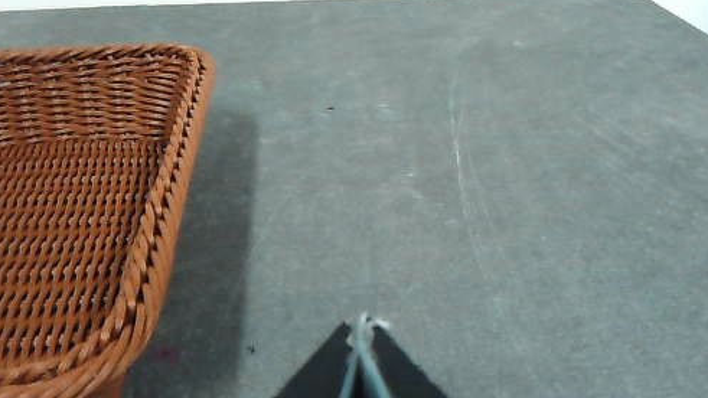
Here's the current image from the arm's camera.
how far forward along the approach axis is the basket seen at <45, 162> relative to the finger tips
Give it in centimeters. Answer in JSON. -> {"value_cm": 25.5}
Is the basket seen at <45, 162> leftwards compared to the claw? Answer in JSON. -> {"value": true}
